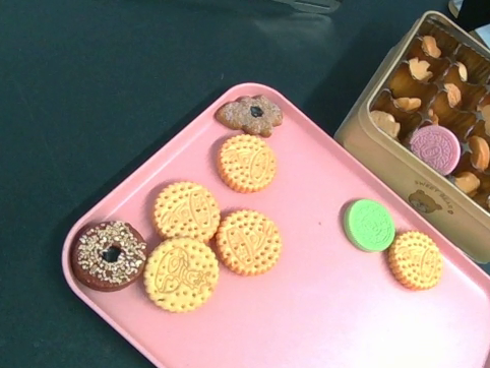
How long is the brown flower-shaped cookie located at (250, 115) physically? 4.9 cm
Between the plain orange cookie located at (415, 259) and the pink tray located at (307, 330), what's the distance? 10.8 cm
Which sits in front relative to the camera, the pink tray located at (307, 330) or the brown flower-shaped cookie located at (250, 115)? the pink tray
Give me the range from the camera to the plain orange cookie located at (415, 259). 35.2 cm
